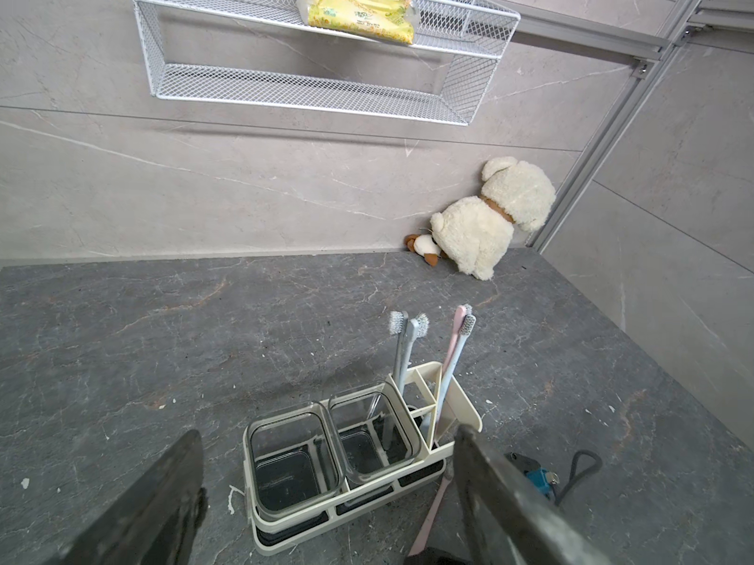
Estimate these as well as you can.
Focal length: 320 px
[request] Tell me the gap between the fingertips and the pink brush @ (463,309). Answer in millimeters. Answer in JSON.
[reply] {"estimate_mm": 280}
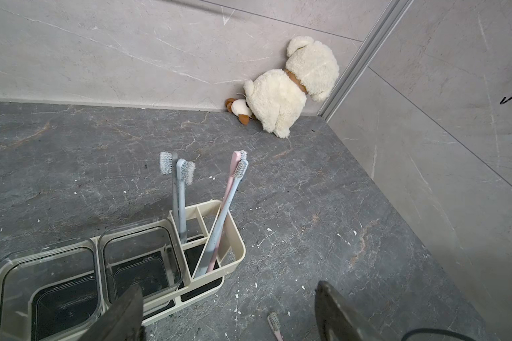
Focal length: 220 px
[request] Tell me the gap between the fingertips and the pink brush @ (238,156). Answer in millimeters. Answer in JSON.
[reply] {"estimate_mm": 178}
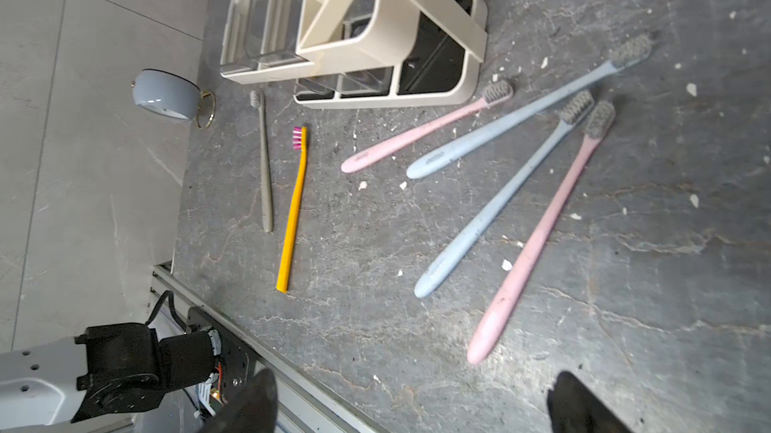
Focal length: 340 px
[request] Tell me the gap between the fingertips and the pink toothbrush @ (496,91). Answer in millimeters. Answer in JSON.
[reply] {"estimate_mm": 197}
